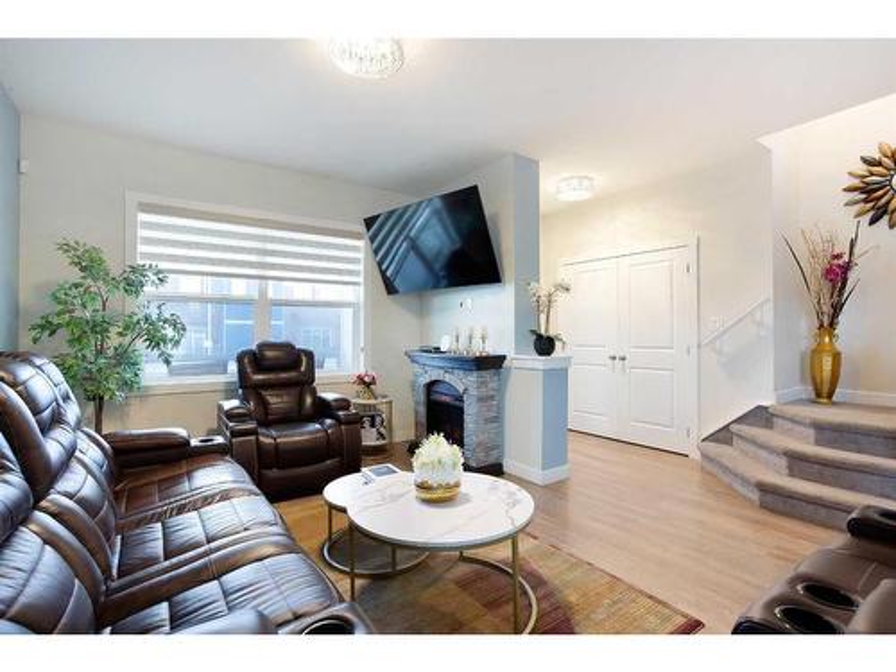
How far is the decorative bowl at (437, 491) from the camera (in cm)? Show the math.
Edge pixels: (416, 494), (459, 492)
Real size ≈ 18.8 cm
Size in the image = sqrt((459 - 416)^2 + (494 - 492)^2) = 43 px
Focal length ≈ 430 px
Distance from the camera = focal length * real size / size in the image = 430 * 18.8 / 43 = 188.0 cm
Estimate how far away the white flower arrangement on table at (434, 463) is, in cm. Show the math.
Edge pixels: (437, 433), (437, 503)
Real size ≈ 30.6 cm
Size in the image = 503 - 433 = 70 px
Distance from the camera = focal length * real size / size in the image = 430 * 30.6 / 70 = 188.0 cm
